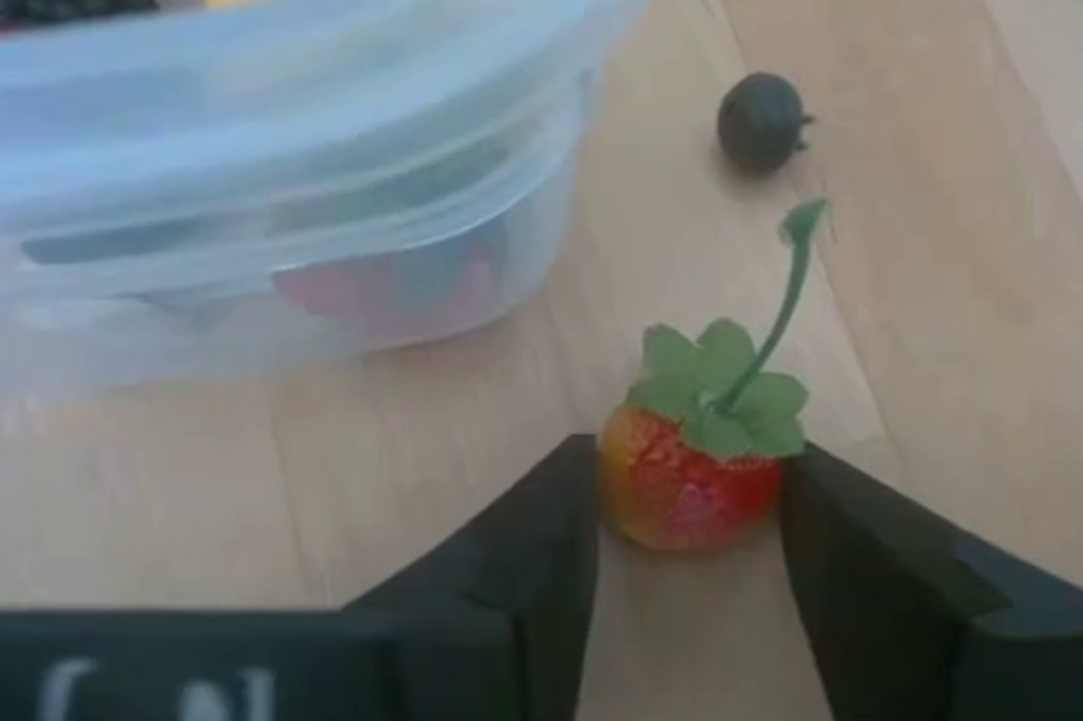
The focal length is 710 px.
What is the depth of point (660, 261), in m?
0.123
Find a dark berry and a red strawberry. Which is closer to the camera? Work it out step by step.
Dark berry: pixel (765, 116), depth ≈ 11.9 cm
Red strawberry: pixel (702, 431), depth ≈ 9.7 cm
Compare the depths: 9.7 < 11.9
Closer: red strawberry
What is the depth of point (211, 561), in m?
0.108
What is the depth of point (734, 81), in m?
0.133
